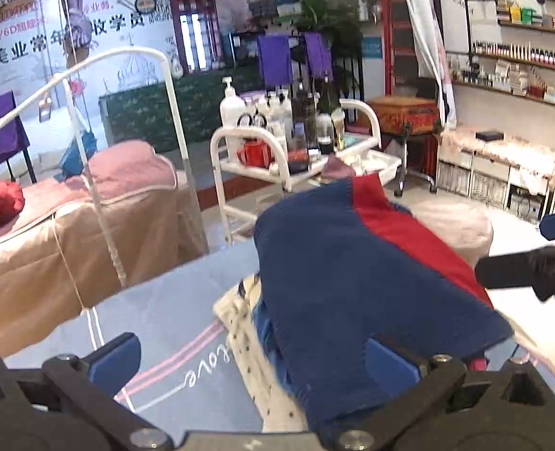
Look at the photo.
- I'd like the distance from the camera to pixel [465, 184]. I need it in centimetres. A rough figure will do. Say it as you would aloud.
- Two hundred seventeen centimetres
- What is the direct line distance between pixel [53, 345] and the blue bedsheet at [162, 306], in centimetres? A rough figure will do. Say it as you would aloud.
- Nineteen centimetres
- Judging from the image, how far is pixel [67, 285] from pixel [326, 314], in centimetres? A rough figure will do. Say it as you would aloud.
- One hundred two centimetres
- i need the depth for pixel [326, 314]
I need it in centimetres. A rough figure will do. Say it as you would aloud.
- Thirty centimetres
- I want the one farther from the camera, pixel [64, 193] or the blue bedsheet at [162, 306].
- Pixel [64, 193]
